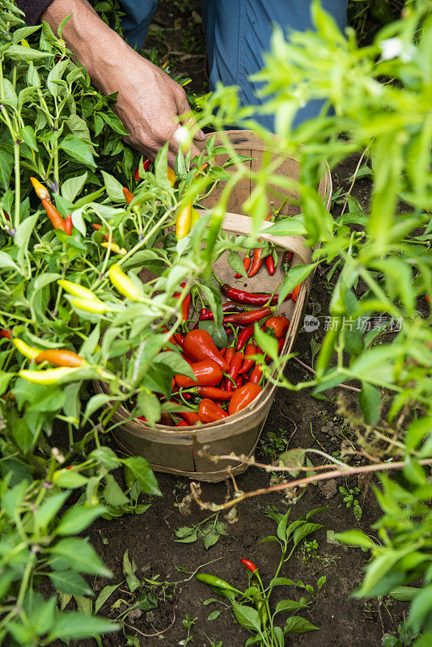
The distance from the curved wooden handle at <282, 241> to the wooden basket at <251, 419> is 23 centimeters.
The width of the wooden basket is 24 centimeters.
